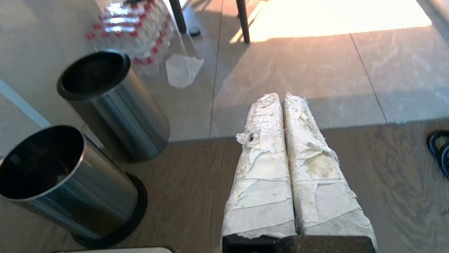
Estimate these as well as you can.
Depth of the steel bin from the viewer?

60.3 cm

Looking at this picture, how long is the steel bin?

36.6 cm

